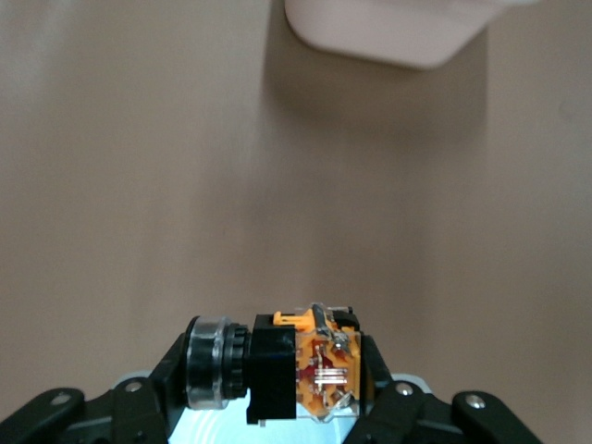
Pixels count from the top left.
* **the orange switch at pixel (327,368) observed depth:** 5.1 in.
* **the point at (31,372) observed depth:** 11.7 in.
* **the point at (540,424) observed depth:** 14.1 in.
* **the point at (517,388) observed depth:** 14.1 in.
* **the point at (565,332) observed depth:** 14.9 in.
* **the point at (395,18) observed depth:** 12.5 in.
